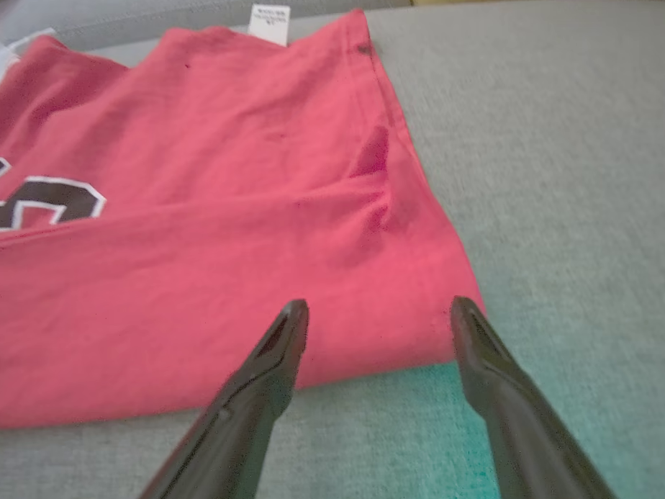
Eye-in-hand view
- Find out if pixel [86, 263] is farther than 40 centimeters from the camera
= no
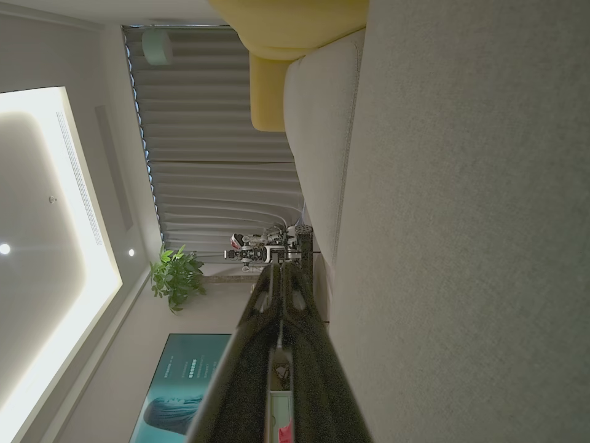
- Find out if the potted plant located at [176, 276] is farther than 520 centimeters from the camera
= no
